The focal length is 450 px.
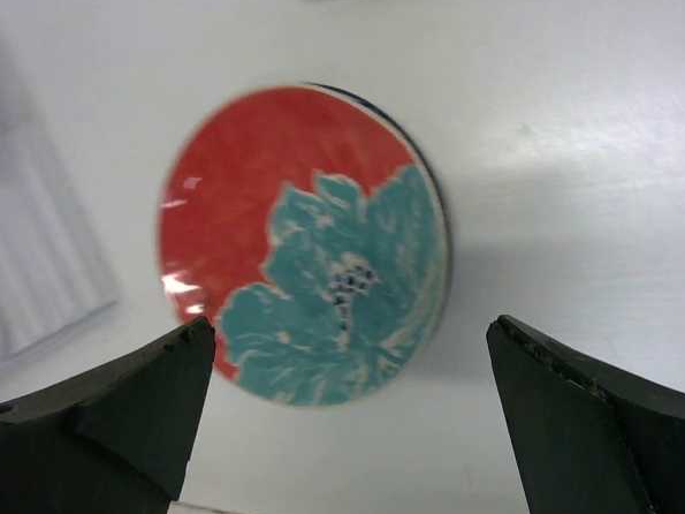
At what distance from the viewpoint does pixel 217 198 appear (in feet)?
1.045

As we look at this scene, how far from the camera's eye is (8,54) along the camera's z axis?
41.2 centimetres

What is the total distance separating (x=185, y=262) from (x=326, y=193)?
0.397ft

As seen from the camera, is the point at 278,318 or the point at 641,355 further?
the point at 278,318

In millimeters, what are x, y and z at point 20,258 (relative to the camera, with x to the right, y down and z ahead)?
(-318, 2, 451)

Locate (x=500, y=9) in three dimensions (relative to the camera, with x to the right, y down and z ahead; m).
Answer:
(0.090, -0.141, 0.253)

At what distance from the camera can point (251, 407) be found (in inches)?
14.54

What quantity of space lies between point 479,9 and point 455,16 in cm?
1.4

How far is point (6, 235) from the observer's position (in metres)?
0.454

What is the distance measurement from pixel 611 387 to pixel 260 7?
1.046ft

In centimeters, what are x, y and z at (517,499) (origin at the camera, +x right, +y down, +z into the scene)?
(11.6, 16.1, 29.6)

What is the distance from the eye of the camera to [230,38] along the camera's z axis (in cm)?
32.3

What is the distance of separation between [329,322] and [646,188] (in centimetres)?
20.3

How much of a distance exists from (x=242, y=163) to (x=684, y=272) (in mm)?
272

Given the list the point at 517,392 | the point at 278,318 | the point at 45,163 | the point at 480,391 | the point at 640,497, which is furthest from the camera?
the point at 45,163

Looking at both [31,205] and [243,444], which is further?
[31,205]

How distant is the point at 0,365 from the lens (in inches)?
19.36

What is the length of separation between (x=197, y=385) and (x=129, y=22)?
338mm

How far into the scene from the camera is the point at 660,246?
9.51 inches

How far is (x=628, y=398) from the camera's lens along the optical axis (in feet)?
0.254

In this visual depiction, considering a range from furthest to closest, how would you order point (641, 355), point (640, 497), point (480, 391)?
point (480, 391)
point (641, 355)
point (640, 497)

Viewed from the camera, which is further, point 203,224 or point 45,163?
point 45,163

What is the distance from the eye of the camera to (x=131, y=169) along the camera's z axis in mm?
378
